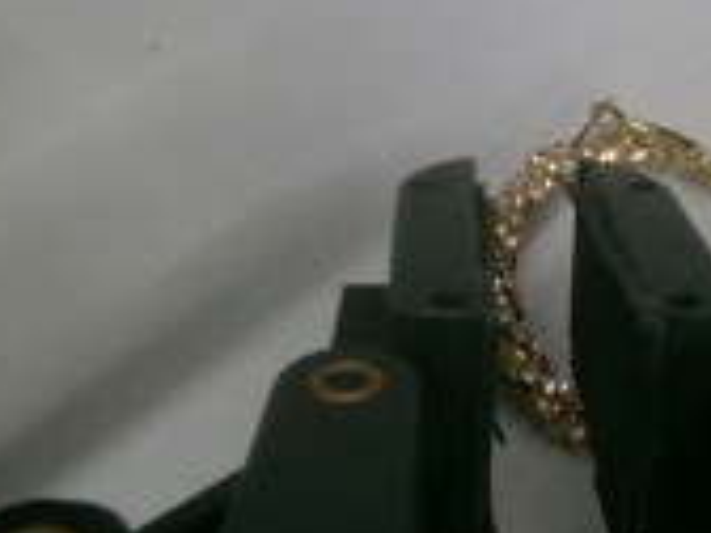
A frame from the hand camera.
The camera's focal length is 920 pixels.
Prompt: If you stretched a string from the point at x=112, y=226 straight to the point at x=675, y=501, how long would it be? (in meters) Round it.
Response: Around 0.08 meters, point to point.

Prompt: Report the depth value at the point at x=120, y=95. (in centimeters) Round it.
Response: The depth is 13 centimeters.

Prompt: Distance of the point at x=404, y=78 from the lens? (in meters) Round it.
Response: About 0.13 meters.

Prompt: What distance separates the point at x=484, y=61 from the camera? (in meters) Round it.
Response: The depth is 0.13 meters.

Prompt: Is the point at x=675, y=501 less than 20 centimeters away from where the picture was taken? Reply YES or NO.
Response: YES

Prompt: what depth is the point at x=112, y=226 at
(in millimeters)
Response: Its depth is about 120 millimeters.

